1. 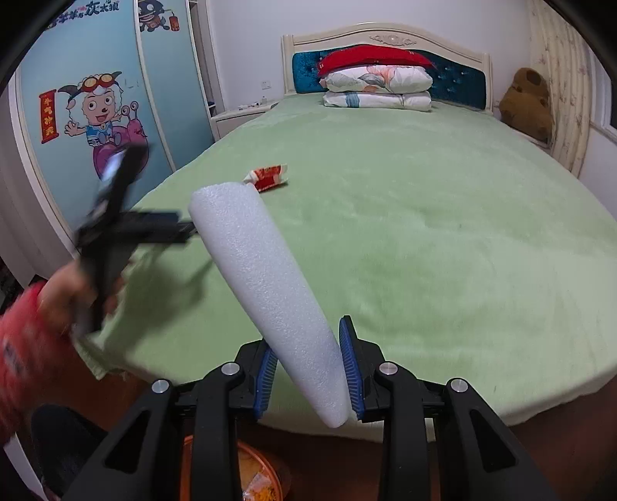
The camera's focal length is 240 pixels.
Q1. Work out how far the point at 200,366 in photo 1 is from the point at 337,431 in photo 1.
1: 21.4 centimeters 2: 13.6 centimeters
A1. 2

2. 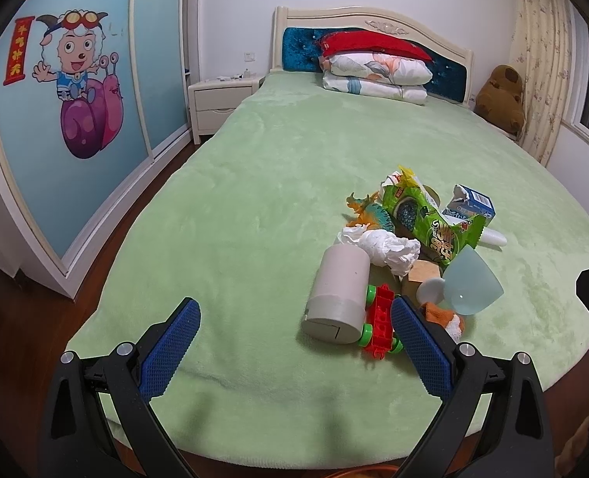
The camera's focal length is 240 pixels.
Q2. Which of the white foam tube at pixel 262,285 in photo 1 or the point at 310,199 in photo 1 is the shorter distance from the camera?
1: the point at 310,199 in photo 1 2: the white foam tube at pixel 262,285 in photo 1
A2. 2

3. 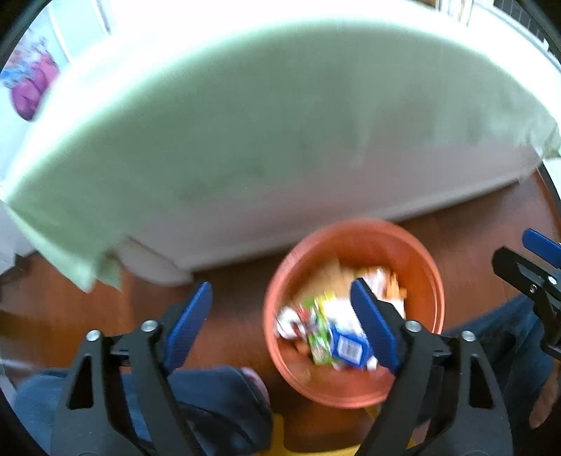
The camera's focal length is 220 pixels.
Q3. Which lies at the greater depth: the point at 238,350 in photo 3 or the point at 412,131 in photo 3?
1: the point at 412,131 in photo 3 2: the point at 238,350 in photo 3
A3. 2

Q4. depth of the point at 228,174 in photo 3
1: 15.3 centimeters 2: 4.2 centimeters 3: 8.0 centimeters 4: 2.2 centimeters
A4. 1

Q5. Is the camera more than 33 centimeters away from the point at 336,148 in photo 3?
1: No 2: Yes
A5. 1

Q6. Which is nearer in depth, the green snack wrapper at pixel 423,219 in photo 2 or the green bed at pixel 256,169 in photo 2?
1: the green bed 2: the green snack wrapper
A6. 2

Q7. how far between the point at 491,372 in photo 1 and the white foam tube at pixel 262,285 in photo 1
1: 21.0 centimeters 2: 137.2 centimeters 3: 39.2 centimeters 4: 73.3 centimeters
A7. 1

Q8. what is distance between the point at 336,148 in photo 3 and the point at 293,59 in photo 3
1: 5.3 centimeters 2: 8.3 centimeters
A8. 2

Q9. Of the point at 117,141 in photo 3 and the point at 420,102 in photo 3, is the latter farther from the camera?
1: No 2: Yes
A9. 2

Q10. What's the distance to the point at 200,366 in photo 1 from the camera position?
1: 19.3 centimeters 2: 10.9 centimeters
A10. 1

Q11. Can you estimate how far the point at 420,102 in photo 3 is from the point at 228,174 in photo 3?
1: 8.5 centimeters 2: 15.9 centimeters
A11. 2

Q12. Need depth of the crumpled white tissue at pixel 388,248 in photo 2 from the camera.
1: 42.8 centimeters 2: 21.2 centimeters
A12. 2

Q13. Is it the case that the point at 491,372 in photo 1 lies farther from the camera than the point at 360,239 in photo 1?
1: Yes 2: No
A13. 2

